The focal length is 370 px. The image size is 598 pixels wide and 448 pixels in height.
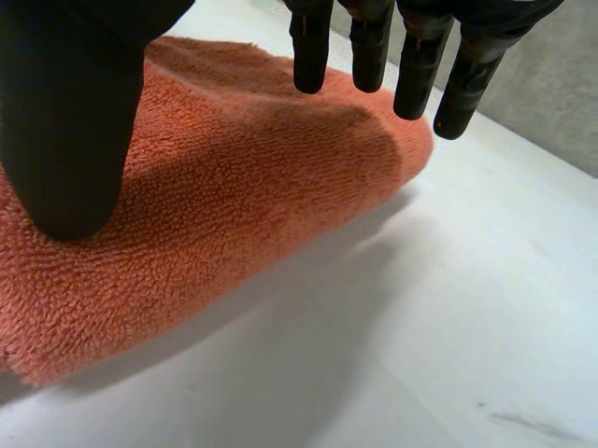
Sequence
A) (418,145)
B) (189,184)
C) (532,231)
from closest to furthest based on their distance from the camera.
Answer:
(189,184) → (418,145) → (532,231)

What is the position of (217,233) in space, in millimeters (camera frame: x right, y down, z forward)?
(-27, 4, 127)

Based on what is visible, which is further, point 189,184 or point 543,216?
point 543,216

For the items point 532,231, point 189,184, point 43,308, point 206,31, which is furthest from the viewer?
point 206,31

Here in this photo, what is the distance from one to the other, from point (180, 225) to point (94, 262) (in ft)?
0.091

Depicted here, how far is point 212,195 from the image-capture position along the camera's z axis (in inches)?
5.14

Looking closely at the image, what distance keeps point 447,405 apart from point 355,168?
106 millimetres

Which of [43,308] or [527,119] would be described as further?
[527,119]

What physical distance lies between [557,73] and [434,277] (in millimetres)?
491

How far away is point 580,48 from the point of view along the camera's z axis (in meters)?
0.493

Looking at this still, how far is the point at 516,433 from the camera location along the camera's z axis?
0.144 metres

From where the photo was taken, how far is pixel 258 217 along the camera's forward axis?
0.137 metres

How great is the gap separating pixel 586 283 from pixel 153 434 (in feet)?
0.962

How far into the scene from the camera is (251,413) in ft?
0.394

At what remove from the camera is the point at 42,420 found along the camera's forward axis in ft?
0.334

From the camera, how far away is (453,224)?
26.1cm

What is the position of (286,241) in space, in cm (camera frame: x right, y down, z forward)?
(-0.4, 0.8, 14.7)

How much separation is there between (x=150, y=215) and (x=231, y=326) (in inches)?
2.11

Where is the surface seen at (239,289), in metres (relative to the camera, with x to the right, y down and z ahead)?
(-0.024, 0.029, 0.157)

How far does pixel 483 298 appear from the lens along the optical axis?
0.678 feet

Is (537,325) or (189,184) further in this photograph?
(537,325)

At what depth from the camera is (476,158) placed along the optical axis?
39.9 cm

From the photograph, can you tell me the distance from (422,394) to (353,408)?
0.033 meters
